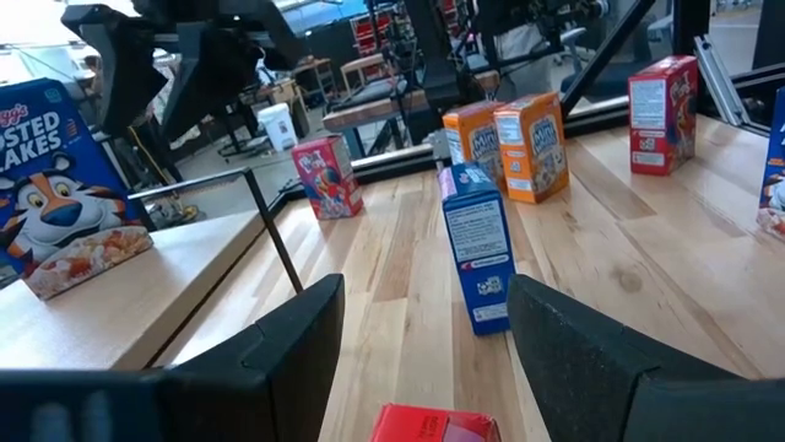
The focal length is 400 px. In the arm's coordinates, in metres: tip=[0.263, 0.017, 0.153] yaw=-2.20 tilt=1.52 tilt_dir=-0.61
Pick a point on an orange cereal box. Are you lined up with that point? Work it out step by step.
Orange cereal box: pixel (530, 127)
Spot straight below the gripper: (464, 402)
Gap right in the picture ~ 0.137 m
Gap up in the picture ~ 0.386 m
Picture right, in the arm's axes = (cos(yaw), sin(yaw)) = (cos(-2.20), sin(-2.20)) = (-0.589, -0.808)
Picture up, in the arm's axes = (-sin(yaw), cos(yaw)) = (0.808, -0.589)
Move = gap right * picture right + gap up * picture up = 0.137 * (-0.589, -0.808) + 0.386 * (0.808, -0.589) = (0.231, -0.338) m
New position = tip + move = (0.263, 0.017) + (0.231, -0.338) = (0.494, -0.321) m
Distance to move = sqrt(0.231**2 + (-0.338)**2) = 0.409 m
Lined up (within 0.02 m)? 0.409 >= 0.02, so no
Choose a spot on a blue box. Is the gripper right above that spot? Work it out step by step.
Blue box: pixel (472, 206)
Spot straight below the gripper: (464, 402)
Gap right in the picture ~ 0.030 m
Gap up in the picture ~ 0.166 m
Picture right, in the arm's axes = (cos(yaw), sin(yaw)) = (cos(-2.20), sin(-2.20)) = (-0.589, -0.808)
Picture up, in the arm's axes = (-sin(yaw), cos(yaw)) = (0.808, -0.589)
Move = gap right * picture right + gap up * picture up = 0.030 * (-0.589, -0.808) + 0.166 * (0.808, -0.589) = (0.116, -0.122) m
New position = tip + move = (0.263, 0.017) + (0.116, -0.122) = (0.379, -0.105) m
Distance to move = sqrt(0.116**2 + (-0.122)**2) = 0.168 m
Lined up (within 0.02 m)? 0.168 >= 0.02, so no
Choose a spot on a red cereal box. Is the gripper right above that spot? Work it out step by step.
Red cereal box: pixel (407, 424)
Spot straight below the gripper: (464, 402)
Gap right in the picture ~ -0.019 m
Gap up in the picture ~ -0.005 m
Picture right, in the arm's axes = (cos(yaw), sin(yaw)) = (cos(-2.20), sin(-2.20)) = (-0.589, -0.808)
Picture up, in the arm's axes = (-sin(yaw), cos(yaw)) = (0.808, -0.589)
Move = gap right * picture right + gap up * picture up = -0.019 * (-0.589, -0.808) + (-0.005) * (0.808, -0.589) = (0.007, 0.018) m
New position = tip + move = (0.263, 0.017) + (0.007, 0.018) = (0.270, 0.035) m
Distance to move = sqrt(0.007**2 + 0.018**2) = 0.019 m
Lined up (within 0.02 m)? 0.019 < 0.02, so yes
